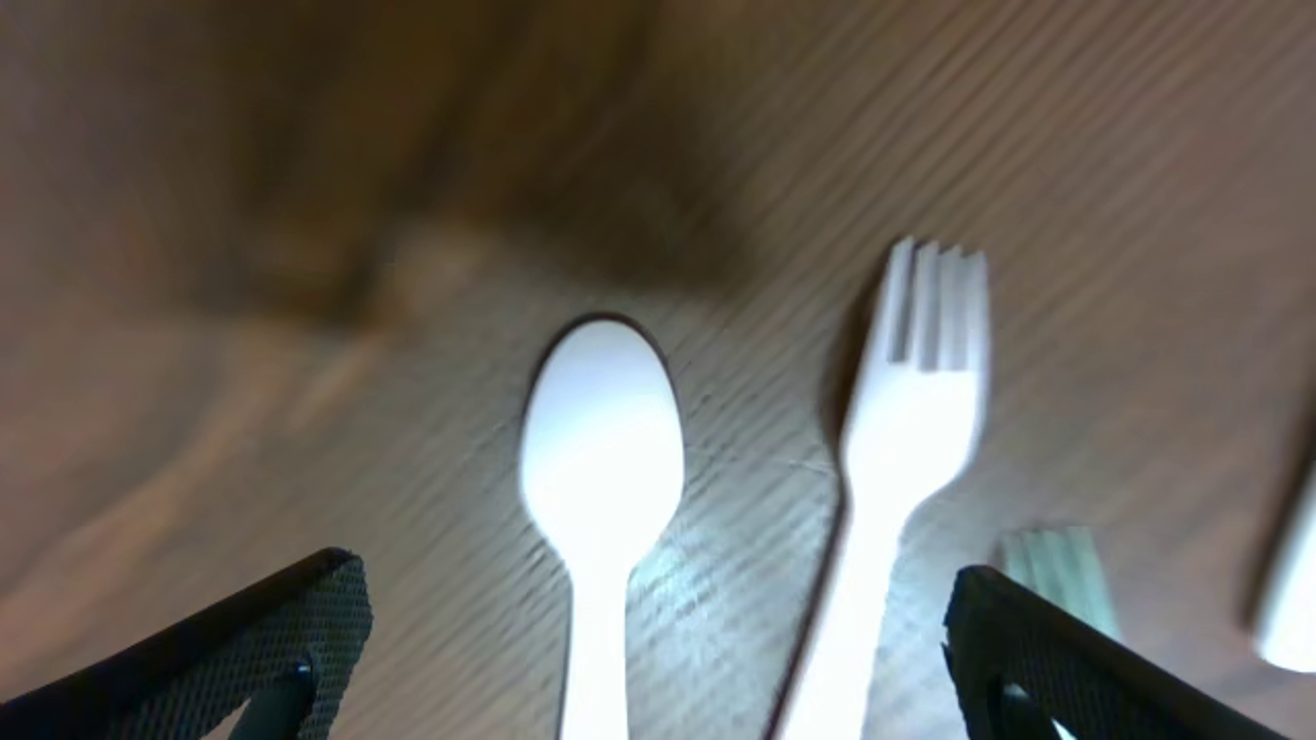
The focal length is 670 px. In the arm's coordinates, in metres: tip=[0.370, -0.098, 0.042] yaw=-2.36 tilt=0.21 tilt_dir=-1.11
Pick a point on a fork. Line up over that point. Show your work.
Fork: pixel (916, 414)
Going straight down, the gripper lands at: (636, 479)
Error right in the image ≈ 0.056 m
Error up in the image ≈ 0.016 m
Image right, in the arm's axes = (cos(yaw), sin(yaw)) = (cos(-2.36), sin(-2.36)) = (-0.710, -0.704)
Image up, in the arm's axes = (-sin(yaw), cos(yaw)) = (0.704, -0.710)
Move = error right × image right + error up × image up = 0.056 × (-0.710, -0.704) + 0.016 × (0.704, -0.710) = (-0.028, -0.051) m
Target = tip + move = (0.370, -0.098) + (-0.028, -0.051) = (0.342, -0.149) m
Distance to move = √((-0.028)² + (-0.051)²) = 0.058 m
Already lined up (within 0.02 m)? 0.058 ≥ 0.02, so no
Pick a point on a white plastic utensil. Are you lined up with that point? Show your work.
White plastic utensil: pixel (601, 434)
Going straight down, the gripper lands at: (636, 479)
Error right in the image ≈ -0.007 m
Error up in the image ≈ 0.010 m
Image right, in the arm's axes = (cos(yaw), sin(yaw)) = (cos(-2.36), sin(-2.36)) = (-0.710, -0.704)
Image up, in the arm's axes = (-sin(yaw), cos(yaw)) = (0.704, -0.710)
Move = error right × image right + error up × image up = -0.007 × (-0.710, -0.704) + 0.010 × (0.704, -0.710) = (0.012, -0.002) m
Target = tip + move = (0.370, -0.098) + (0.012, -0.002) = (0.382, -0.100) m
Distance to move = √(0.012² + (-0.002)²) = 0.012 m
Lined up (within 0.02 m)? 0.012 < 0.02, so yes
